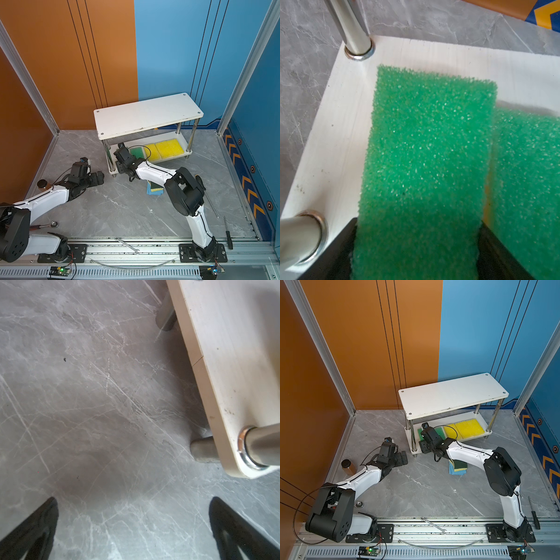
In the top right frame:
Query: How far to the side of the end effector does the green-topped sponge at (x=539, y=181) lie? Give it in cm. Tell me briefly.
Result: 8.2 cm to the right or so.
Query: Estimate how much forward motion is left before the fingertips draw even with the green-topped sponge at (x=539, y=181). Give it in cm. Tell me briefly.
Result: Still 1.8 cm.
